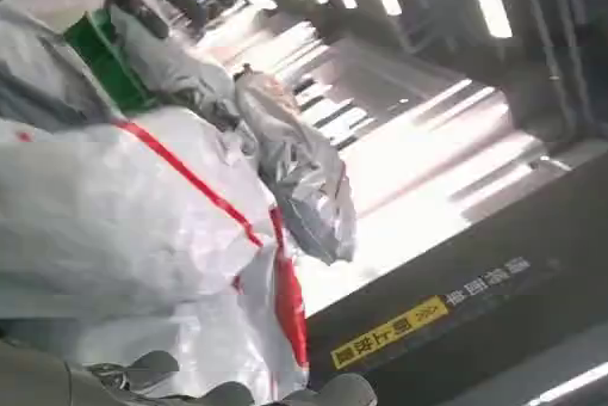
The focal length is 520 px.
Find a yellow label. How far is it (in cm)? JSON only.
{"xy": [429, 311], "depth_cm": 37.7}
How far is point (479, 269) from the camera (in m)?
0.380
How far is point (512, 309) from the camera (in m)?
0.338
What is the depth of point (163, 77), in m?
0.499
